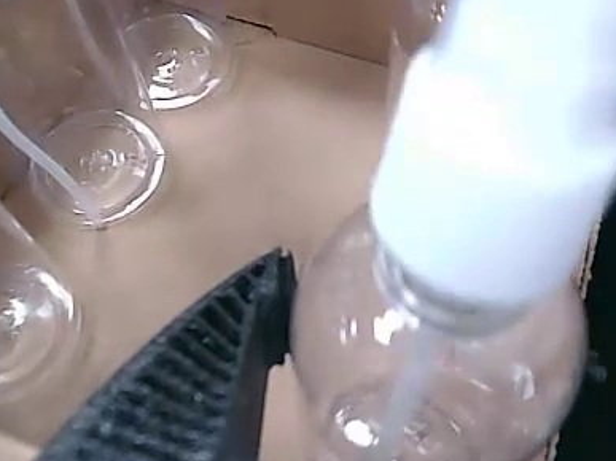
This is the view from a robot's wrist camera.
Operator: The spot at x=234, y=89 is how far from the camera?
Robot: About 23.4 centimeters.
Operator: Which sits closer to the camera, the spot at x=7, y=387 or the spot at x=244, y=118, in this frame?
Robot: The spot at x=7, y=387.
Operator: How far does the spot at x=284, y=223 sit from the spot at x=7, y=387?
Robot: About 8.2 centimeters.
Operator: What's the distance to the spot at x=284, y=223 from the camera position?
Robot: About 21.1 centimeters.
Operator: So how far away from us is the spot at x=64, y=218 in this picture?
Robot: About 21.7 centimeters.
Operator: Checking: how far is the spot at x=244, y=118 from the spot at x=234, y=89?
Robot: About 1.2 centimeters.
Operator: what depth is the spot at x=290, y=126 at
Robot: About 22.6 centimeters.
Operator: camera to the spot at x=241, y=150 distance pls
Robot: About 22.4 centimeters.
